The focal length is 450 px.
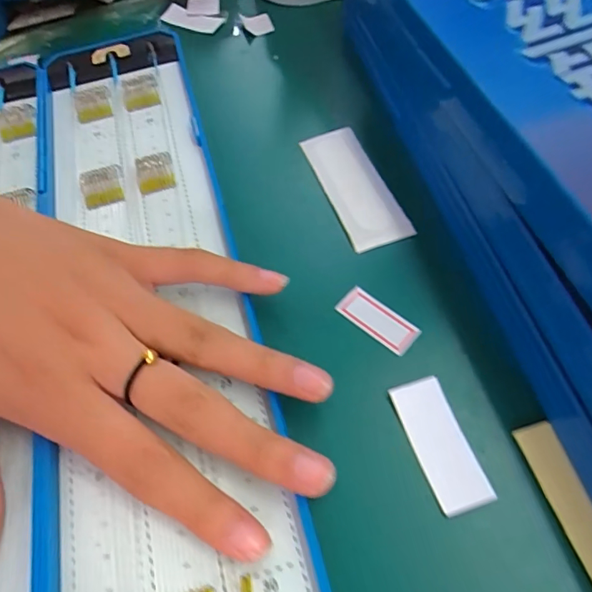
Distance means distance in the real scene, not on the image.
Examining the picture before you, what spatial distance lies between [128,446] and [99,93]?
23.3 centimetres

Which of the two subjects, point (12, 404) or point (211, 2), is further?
point (211, 2)

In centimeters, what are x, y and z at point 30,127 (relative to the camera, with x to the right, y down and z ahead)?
(-15.9, -10.2, 27.3)

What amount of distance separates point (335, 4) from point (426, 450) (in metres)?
0.319

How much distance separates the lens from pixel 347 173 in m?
0.241

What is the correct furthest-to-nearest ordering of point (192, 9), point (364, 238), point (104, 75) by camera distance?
1. point (192, 9)
2. point (104, 75)
3. point (364, 238)

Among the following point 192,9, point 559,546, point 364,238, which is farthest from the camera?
point 192,9

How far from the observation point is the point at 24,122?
0.277 metres

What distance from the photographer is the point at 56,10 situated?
353mm

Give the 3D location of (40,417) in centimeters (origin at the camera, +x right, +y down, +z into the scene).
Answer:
(-9.0, 4.3, 16.0)

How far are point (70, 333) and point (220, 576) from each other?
9.8 centimetres

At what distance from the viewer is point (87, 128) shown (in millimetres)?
271

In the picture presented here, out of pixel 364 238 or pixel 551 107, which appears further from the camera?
pixel 364 238

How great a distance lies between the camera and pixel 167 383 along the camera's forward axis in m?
0.160

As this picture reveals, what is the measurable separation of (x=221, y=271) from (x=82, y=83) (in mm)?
192

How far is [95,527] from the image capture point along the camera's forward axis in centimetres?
15.8

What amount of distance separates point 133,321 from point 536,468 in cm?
15.5

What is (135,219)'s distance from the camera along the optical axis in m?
0.233

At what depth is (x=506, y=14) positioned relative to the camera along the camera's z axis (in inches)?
7.03

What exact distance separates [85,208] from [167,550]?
0.556 ft

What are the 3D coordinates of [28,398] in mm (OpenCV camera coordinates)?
(-94, 36, 160)

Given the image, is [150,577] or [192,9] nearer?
[150,577]

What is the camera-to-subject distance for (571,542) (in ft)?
0.483
